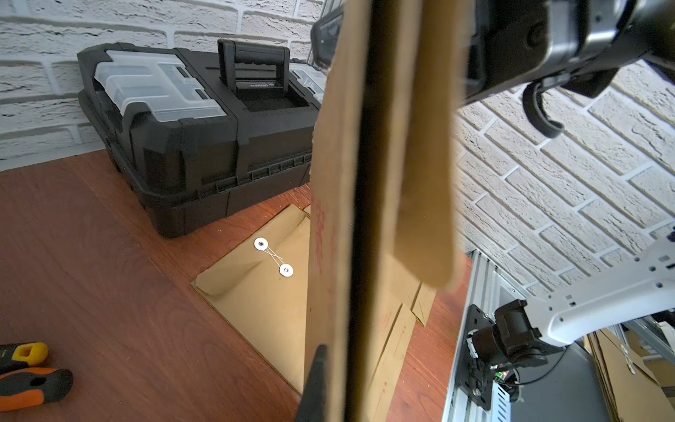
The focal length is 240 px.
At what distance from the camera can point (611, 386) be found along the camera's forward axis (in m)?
0.579

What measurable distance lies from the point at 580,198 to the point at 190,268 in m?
0.810

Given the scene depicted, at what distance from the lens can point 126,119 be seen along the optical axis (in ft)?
0.837

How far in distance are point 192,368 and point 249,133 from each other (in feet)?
0.948

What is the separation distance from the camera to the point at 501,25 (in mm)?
109

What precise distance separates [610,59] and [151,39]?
0.569 m

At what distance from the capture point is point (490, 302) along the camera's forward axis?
23.92 inches

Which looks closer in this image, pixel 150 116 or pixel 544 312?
pixel 150 116

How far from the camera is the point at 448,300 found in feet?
1.803

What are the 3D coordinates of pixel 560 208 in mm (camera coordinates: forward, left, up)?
(569, -550, 21)

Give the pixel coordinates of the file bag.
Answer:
(335, 146)

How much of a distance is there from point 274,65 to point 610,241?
808mm

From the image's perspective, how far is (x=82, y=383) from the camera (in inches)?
9.78

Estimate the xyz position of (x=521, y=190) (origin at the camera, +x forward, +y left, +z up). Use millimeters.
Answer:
(596, -476, 64)

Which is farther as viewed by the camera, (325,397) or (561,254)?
(561,254)

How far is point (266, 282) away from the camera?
389 mm

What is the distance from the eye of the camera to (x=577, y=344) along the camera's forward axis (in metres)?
0.652

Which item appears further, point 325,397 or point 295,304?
point 295,304
